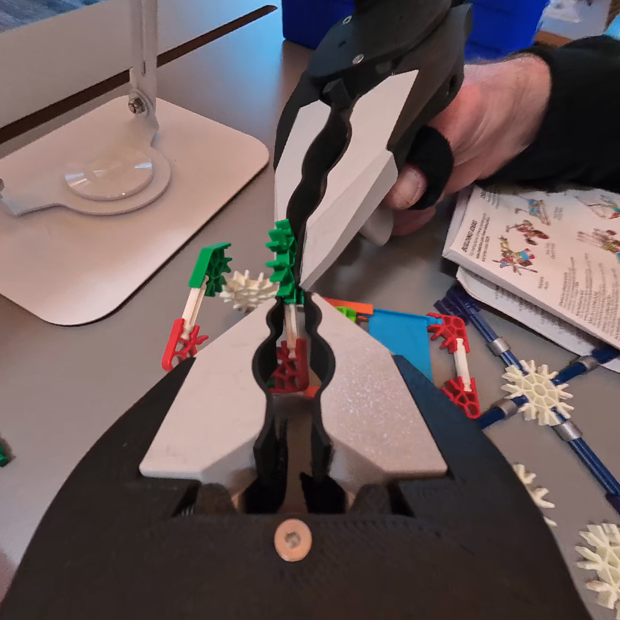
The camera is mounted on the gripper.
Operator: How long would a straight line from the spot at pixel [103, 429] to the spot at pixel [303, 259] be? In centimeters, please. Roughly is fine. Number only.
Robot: 13
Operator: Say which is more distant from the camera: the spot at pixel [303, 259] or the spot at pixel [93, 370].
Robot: spot at pixel [93, 370]
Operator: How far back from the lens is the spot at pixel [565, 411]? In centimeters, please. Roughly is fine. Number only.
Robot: 18
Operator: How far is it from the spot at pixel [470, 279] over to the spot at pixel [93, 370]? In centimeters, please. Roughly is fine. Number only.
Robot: 24
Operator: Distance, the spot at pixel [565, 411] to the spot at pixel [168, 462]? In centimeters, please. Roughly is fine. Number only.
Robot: 21
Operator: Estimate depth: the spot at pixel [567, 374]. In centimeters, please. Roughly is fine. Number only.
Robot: 19
